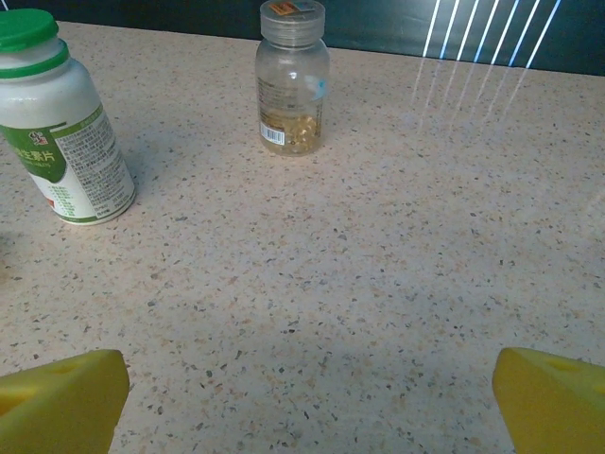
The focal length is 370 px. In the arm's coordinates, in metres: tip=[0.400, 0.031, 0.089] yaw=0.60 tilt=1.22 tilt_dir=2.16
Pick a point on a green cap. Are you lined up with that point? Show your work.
Green cap: pixel (25, 28)
Going straight down, the gripper lands at: (299, 449)
Error right in the picture ~ -0.123 m
Error up in the picture ~ 0.133 m
Picture right, in the arm's axes = (cos(yaw), sin(yaw)) = (cos(0.60), sin(0.60)) = (0.825, 0.565)
Picture up, in the arm's axes = (-sin(yaw), cos(yaw)) = (-0.565, 0.825)
Move = error right * picture right + error up * picture up = -0.123 * (0.825, 0.565) + 0.133 * (-0.565, 0.825) = (-0.177, 0.040) m
Goal = tip + move = (0.400, 0.031) + (-0.177, 0.040) = (0.223, 0.071) m
Distance to move = sqrt((-0.177)**2 + 0.040**2) = 0.181 m
Lined up (within 0.02 m)? 0.181 >= 0.02, so no
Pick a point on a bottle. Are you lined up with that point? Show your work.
Bottle: pixel (293, 57)
Going straight down, the gripper lands at: (299, 449)
Error right in the picture ~ -0.009 m
Error up in the picture ~ 0.194 m
Picture right, in the arm's axes = (cos(yaw), sin(yaw)) = (cos(0.60), sin(0.60)) = (0.825, 0.565)
Picture up, in the arm's axes = (-sin(yaw), cos(yaw)) = (-0.565, 0.825)
Move = error right * picture right + error up * picture up = -0.009 * (0.825, 0.565) + 0.194 * (-0.565, 0.825) = (-0.117, 0.155) m
Goal = tip + move = (0.400, 0.031) + (-0.117, 0.155) = (0.283, 0.186) m
Distance to move = sqrt((-0.117)**2 + 0.155**2) = 0.194 m
Lined up (within 0.02 m)? 0.194 >= 0.02, so no
